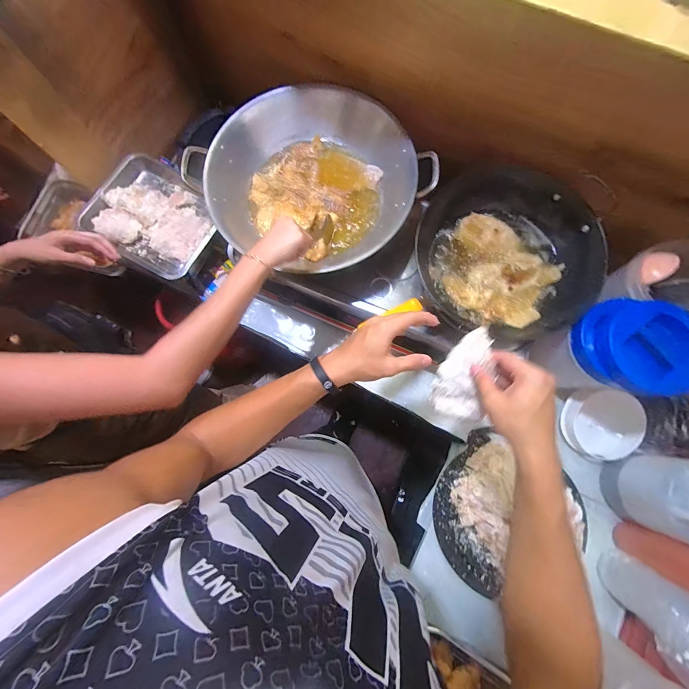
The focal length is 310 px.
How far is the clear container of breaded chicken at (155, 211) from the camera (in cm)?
76.0
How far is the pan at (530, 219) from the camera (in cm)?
63.1
